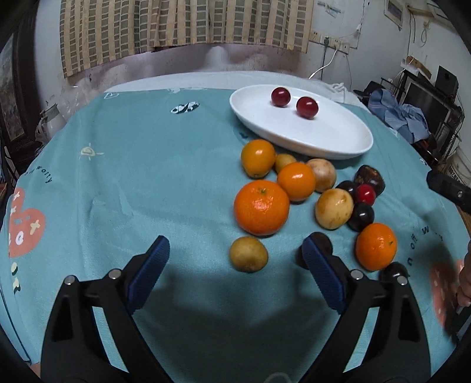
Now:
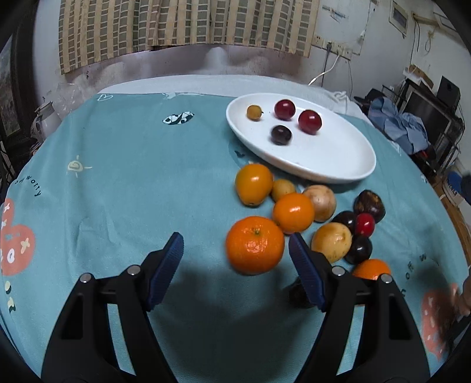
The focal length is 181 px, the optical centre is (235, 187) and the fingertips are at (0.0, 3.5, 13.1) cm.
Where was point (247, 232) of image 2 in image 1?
[254, 191]
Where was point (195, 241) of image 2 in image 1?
[205, 208]
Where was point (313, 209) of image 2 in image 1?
[314, 178]
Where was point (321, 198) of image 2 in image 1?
[322, 168]
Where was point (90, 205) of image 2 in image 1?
[102, 184]
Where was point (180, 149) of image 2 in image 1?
[188, 133]
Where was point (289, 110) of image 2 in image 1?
[285, 97]
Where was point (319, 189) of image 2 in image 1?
[319, 161]
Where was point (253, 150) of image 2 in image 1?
[256, 130]
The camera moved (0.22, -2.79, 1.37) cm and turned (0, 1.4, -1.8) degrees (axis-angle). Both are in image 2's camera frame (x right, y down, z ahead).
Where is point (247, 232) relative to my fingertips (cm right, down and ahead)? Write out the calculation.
Same point in image 1: (254, 191)
Lens distortion: small
Without the rotation = (254, 191) rotated by (0, -1.4, 1.8) degrees = (249, 192)
Shift in y = 192 - 232 = -40 px
Pixels from centre = 192 - 187 = 5 px
Depth = (focal length * move down - pixels from centre * move ahead) / shift = (181 * (-2.79) - 5 * 1.37) / (-40) = (-504.99 - 6.85) / (-40) = -511.84 / (-40) = 12.8 cm
Right of the camera = (x - centre x) * depth / focal length = (247 - 235) * 12.8 / 181 = 0.8 cm
Down from the camera = (y - centre y) * depth / focal length = (232 - 187) * 12.8 / 181 = 3.2 cm
Offset = (right, down, depth) - fingertips = (0.8, 3.2, 12.8) - (0.0, 3.5, 13.1) = (0.8, -0.3, -0.3) cm
Between the fingers? yes
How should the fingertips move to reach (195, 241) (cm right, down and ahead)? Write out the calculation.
Same point in image 1: (205, 208)
Lens distortion: small
Without the rotation = (205, 208) rotated by (0, -1.4, 1.8) degrees = (200, 207)
Shift in y = 207 - 241 = -34 px
Pixels from centre = 207 - 187 = 20 px
Depth = (focal length * move down - pixels from centre * move ahead) / shift = (181 * (-2.79) - 20 * 1.37) / (-34) = (-504.99 - 27.4) / (-34) = -532.39 / (-34) = 15.7 cm
Right of the camera ≈ -3.6 cm
Down from the camera ≈ 4.9 cm
Offset = (right, down, depth) - fingertips = (-3.6, 4.9, 15.7) - (0.0, 3.5, 13.1) = (-3.6, 1.4, 2.6) cm
Between the fingers? no
